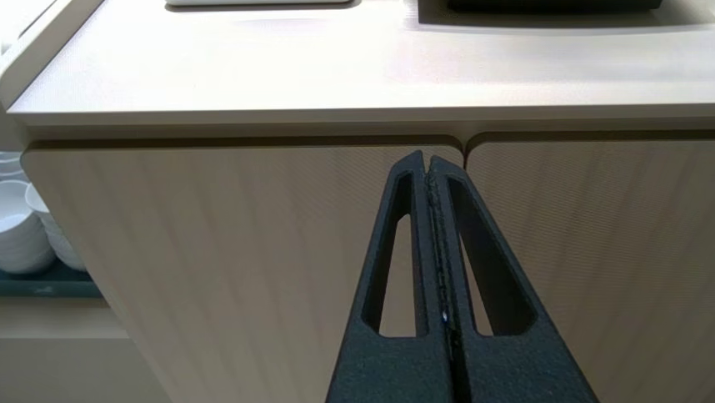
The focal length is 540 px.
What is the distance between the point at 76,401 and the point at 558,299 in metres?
0.932

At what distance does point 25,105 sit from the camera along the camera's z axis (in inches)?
18.40

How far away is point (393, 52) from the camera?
0.512 meters

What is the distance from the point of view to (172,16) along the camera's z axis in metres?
0.585

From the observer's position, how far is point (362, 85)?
1.543 ft

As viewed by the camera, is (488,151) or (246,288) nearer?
(488,151)

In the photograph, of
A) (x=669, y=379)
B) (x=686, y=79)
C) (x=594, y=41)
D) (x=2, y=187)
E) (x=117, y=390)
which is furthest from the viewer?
(x=117, y=390)

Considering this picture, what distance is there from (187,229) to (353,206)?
17.1 cm

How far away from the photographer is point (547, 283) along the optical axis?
598mm

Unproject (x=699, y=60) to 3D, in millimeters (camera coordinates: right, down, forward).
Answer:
(314, -129, 479)

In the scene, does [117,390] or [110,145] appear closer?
[110,145]

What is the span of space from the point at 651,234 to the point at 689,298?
0.459 ft

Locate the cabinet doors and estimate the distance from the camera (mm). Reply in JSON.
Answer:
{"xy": [221, 264], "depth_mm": 590}

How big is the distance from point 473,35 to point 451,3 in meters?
0.061

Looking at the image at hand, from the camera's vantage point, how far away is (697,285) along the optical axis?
59.3 cm

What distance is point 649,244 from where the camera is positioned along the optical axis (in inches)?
21.59

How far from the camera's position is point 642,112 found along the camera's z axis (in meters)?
0.440

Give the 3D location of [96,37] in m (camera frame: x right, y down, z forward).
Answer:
(-0.263, -0.165, 0.555)
